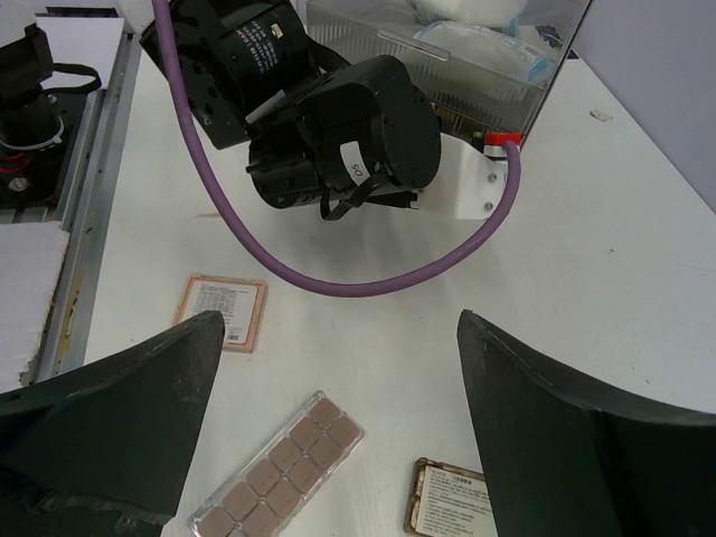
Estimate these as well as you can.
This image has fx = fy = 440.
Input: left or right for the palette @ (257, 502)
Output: left
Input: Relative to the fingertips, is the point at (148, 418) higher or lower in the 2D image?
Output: lower
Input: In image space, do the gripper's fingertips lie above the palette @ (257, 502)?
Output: yes
